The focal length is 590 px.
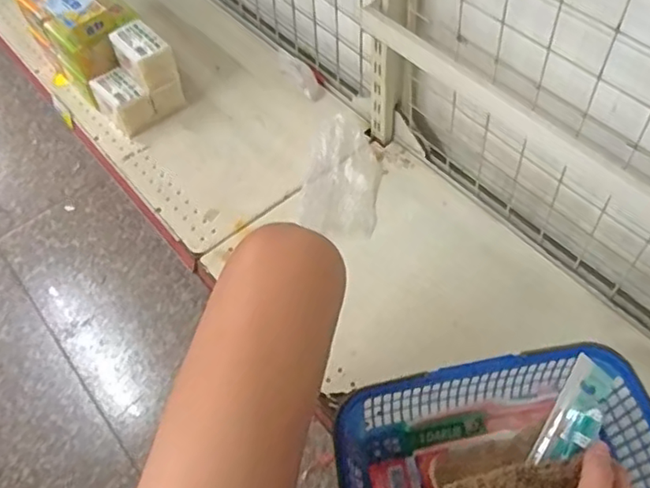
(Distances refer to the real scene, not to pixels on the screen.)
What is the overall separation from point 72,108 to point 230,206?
0.390 m

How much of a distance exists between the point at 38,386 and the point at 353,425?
59.8cm

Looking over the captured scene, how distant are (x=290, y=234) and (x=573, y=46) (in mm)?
401

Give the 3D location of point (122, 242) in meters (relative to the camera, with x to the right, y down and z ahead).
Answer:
(-0.384, -0.007, 1.146)

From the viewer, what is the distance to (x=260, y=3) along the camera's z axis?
112.7 centimetres

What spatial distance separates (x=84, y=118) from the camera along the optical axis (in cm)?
105.5

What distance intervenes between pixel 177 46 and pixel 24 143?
18.90 inches

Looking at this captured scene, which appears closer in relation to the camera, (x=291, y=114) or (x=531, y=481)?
(x=531, y=481)

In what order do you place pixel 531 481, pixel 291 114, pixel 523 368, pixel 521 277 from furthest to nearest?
pixel 291 114
pixel 521 277
pixel 523 368
pixel 531 481

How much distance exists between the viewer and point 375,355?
77.9 centimetres

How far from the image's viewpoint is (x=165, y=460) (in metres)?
0.421

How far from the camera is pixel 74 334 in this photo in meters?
1.046

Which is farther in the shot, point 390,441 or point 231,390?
point 390,441

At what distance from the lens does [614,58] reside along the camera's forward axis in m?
0.602

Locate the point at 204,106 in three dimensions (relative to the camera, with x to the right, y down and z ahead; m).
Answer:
(-0.212, -0.247, 1.042)

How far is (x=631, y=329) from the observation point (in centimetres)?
79.3

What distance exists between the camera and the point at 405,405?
0.714 meters

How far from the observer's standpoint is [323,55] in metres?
1.054

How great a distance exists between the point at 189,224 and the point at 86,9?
40.9 centimetres

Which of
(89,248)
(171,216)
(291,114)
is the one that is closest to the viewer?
(171,216)

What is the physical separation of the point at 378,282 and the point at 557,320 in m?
0.255

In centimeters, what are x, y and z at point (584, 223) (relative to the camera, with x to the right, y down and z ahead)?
(34.5, -2.8, 75.7)

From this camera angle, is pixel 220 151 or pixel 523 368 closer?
pixel 523 368
